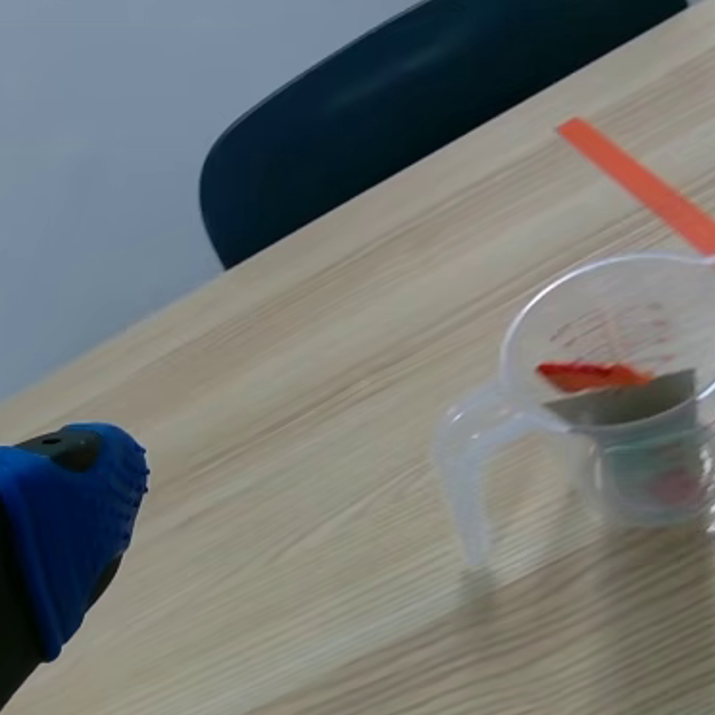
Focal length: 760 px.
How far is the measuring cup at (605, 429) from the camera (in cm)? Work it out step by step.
Real span ≈ 10.8 cm
Endpoints: (572, 272), (625, 522)
Span in the image = sqrt((625 - 572)^2 + (522 - 272)^2) = 256 px
Depth = focal length * real span / span in the image = 760 * 10.8 / 256 = 32.1 cm
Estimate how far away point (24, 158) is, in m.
0.787
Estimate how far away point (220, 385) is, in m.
0.534
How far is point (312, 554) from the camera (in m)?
0.397
